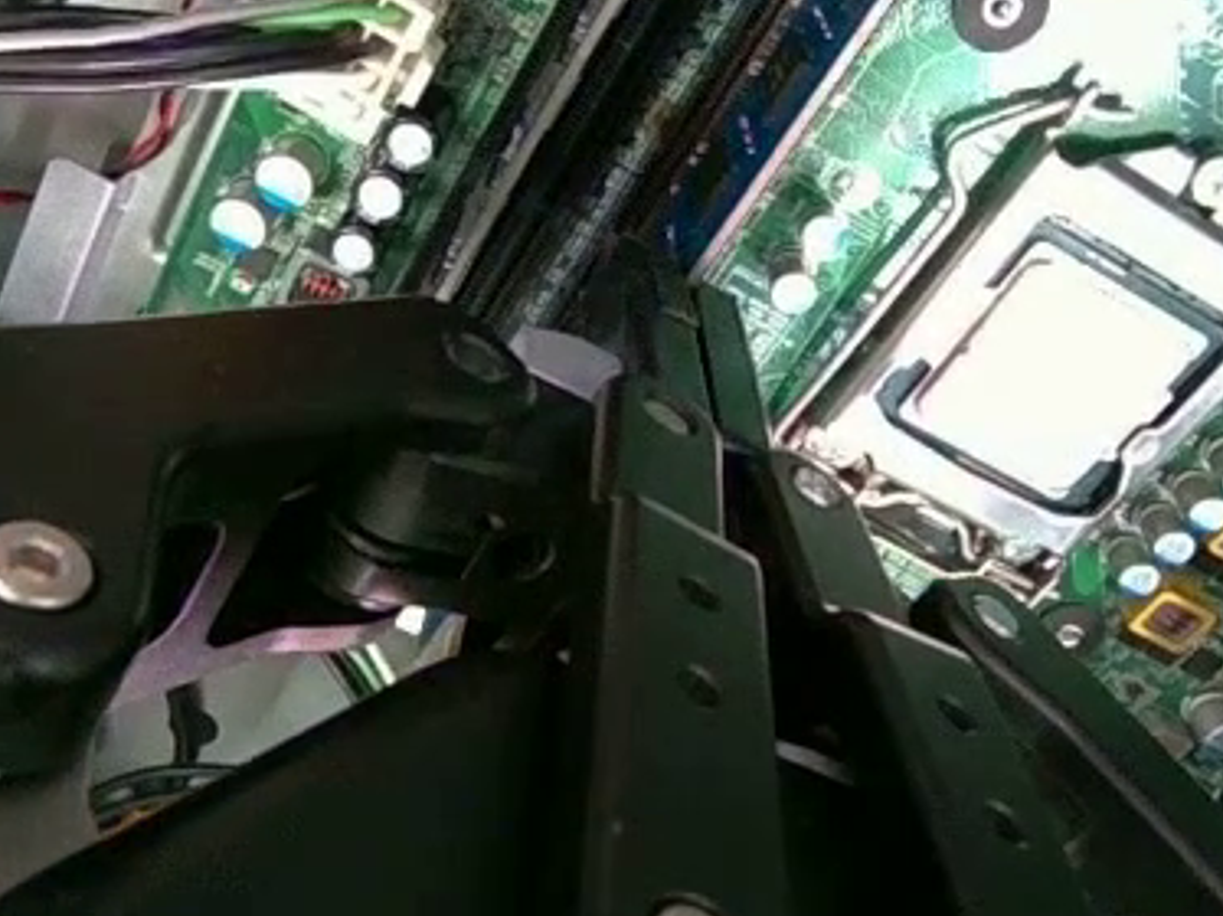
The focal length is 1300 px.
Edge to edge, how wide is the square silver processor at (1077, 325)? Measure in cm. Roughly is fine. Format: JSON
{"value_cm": 6}

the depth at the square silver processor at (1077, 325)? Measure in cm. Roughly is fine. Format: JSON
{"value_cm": 18}

